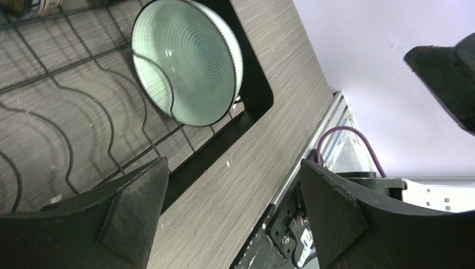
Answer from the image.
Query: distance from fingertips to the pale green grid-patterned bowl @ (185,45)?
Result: 138 mm
